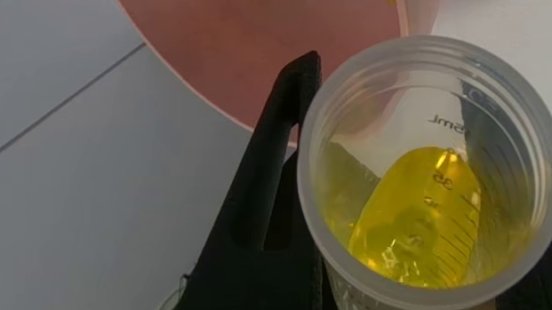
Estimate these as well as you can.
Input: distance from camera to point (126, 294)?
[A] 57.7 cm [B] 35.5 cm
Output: [A] 57.7 cm
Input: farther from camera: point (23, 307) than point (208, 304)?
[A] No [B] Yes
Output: [B] Yes
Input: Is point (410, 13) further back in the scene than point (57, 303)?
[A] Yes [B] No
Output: [B] No
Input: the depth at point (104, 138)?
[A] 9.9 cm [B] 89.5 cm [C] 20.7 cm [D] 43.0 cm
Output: [D] 43.0 cm
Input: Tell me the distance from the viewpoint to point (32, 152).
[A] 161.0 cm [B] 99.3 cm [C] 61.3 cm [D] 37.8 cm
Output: [D] 37.8 cm
